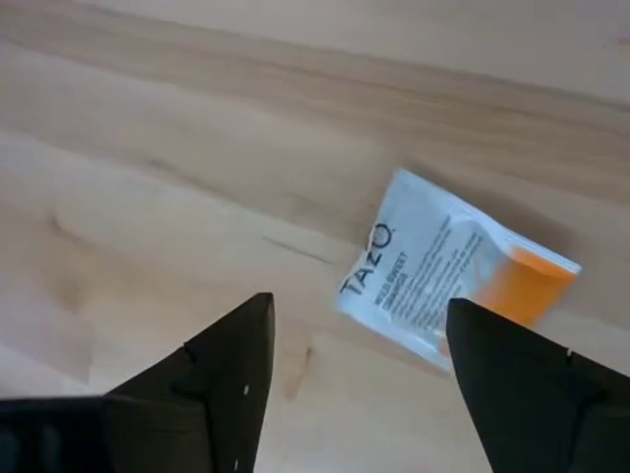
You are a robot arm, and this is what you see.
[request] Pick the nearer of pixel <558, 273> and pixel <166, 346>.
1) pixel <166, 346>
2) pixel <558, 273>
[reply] 2
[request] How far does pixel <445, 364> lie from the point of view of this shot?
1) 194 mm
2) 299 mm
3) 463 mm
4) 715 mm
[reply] 1
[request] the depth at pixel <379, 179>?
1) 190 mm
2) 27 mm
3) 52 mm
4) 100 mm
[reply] 1
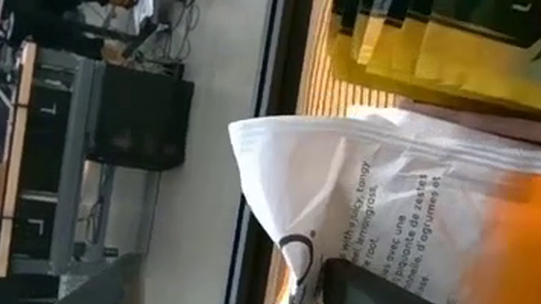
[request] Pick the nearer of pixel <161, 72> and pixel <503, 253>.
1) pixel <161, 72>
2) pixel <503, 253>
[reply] 2
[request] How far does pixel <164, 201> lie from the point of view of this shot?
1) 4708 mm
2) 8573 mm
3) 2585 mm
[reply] 3
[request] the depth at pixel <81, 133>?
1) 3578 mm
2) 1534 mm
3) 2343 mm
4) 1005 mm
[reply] 3
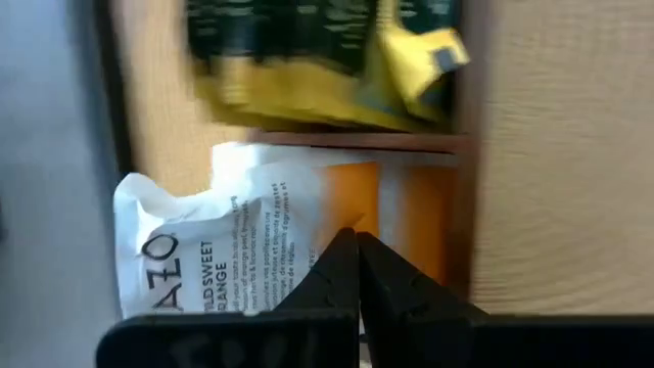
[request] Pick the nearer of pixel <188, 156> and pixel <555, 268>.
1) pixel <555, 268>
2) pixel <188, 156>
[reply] 1
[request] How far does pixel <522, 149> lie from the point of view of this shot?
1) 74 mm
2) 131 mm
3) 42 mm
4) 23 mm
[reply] 2
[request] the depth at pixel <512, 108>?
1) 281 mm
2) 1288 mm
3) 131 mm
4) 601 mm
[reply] 3
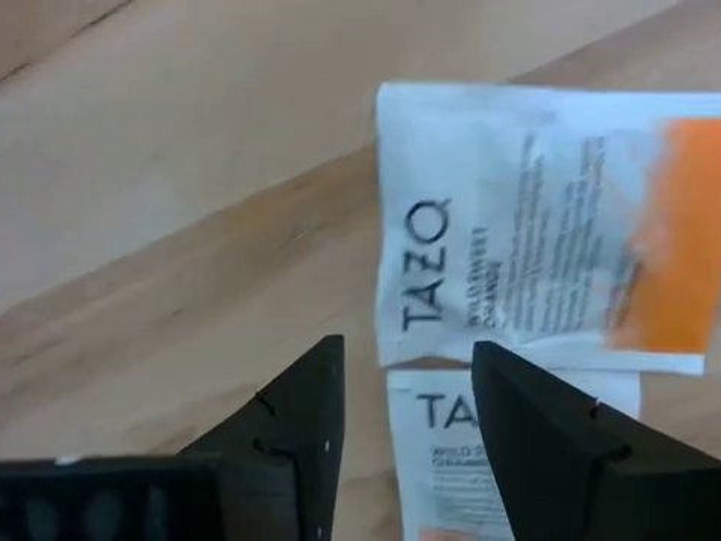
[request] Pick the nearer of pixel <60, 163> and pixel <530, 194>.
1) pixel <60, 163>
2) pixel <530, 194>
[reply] 2
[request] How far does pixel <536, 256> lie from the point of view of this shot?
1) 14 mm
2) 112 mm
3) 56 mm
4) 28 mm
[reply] 2
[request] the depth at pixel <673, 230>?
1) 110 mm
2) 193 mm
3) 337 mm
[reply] 1
